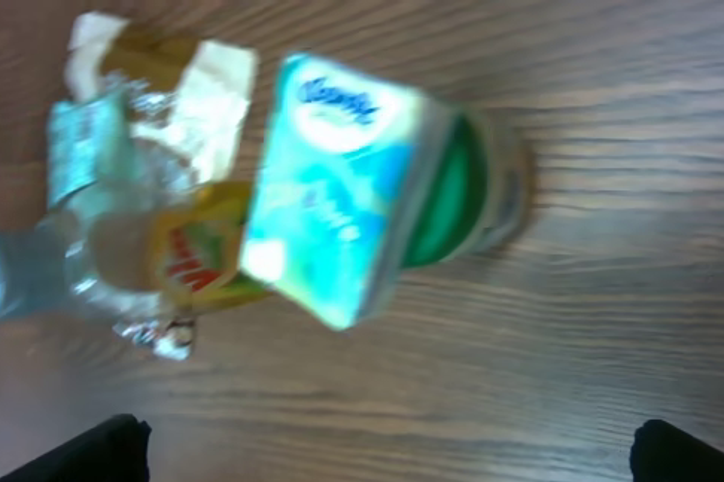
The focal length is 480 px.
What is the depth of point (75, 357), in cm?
46.3
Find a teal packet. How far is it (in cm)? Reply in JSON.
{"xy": [362, 128], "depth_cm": 13.5}
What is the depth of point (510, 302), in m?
0.236
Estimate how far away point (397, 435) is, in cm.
28.2
